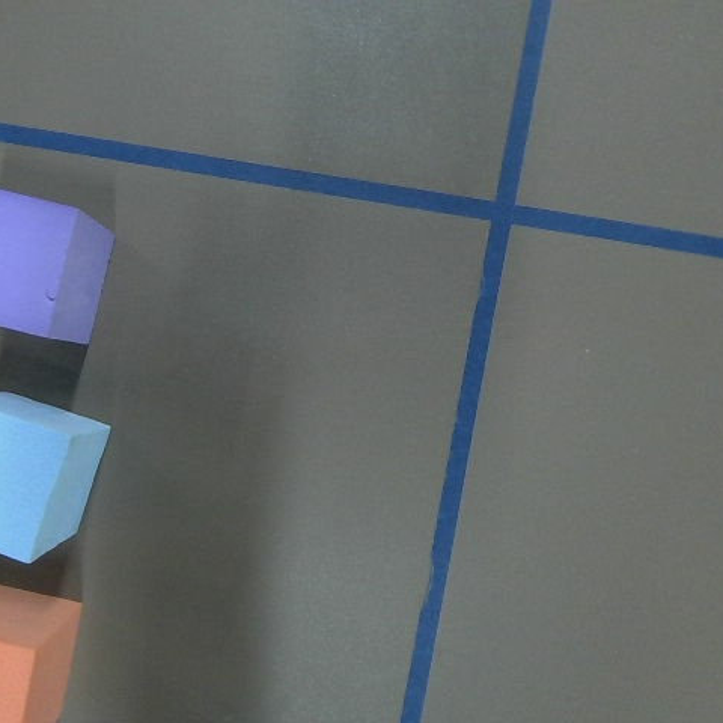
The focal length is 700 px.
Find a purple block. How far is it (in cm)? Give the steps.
Location: (21, 262)
Edge pixels: (4, 325), (35, 198)
Span in the image = √((35 − 4)² + (325 − 198)²) = 131 px
Physical span ≈ 5.9 cm
Distance = focal length × physical span / span in the image = 700 × 5.9 / 131 = 31.5 cm
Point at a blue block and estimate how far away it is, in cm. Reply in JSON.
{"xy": [14, 463], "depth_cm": 30.7}
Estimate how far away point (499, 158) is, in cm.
36.0
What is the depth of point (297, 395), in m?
0.364
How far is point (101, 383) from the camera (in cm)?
37.1
